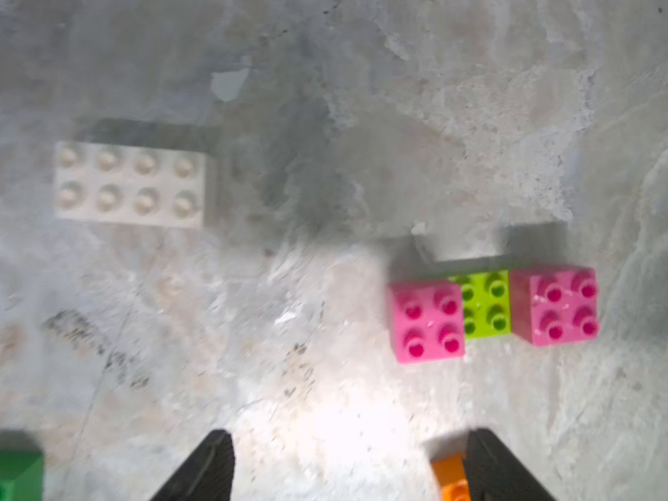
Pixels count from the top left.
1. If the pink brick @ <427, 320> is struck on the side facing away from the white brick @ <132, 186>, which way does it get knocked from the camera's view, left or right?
Left
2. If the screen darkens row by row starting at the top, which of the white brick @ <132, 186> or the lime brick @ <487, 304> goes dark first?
The white brick
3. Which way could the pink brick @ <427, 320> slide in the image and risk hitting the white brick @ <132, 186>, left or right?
Left
